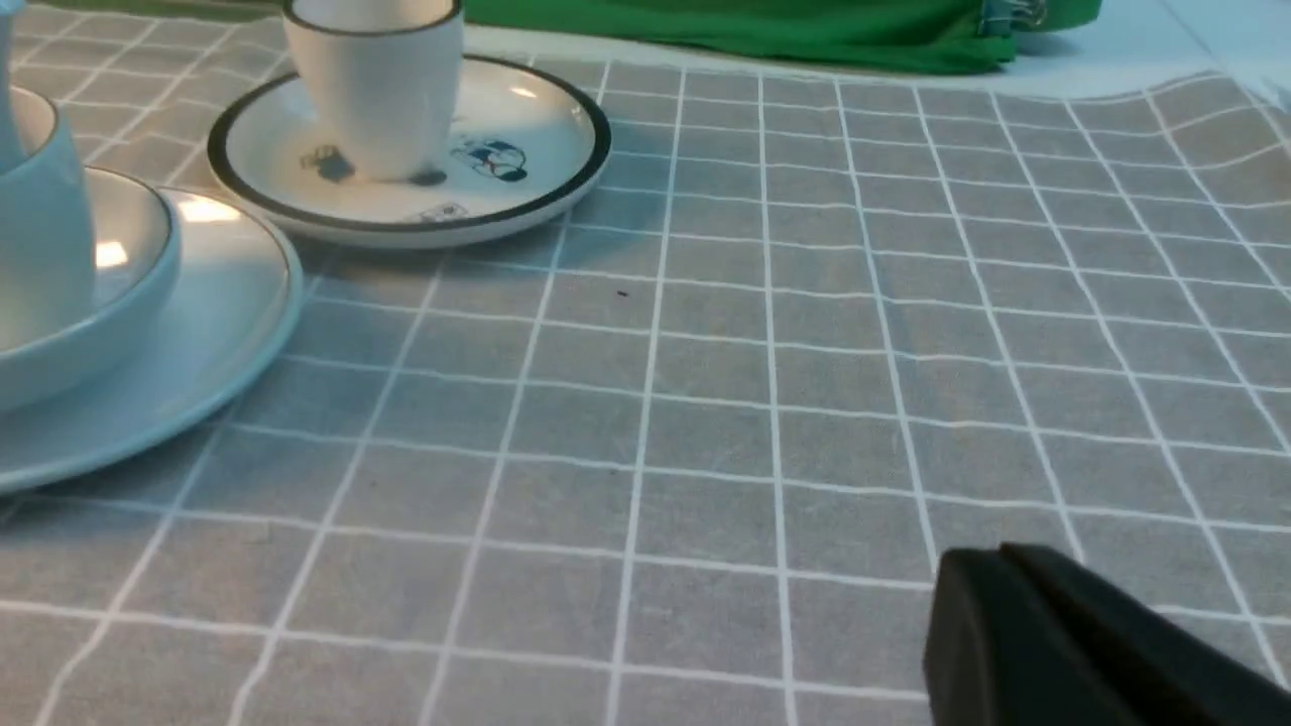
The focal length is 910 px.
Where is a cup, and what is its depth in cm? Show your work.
Location: (374, 46)
Endpoints: (308, 90), (457, 90)
Apparent size = 457 − 308 = 149 px
True size ≈ 6.4 cm
Depth = focal length × true size / apparent size = 910 × 6.4 / 149 = 39.1 cm
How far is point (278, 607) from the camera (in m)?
0.255
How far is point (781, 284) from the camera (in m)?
0.389
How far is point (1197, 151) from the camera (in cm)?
51.1
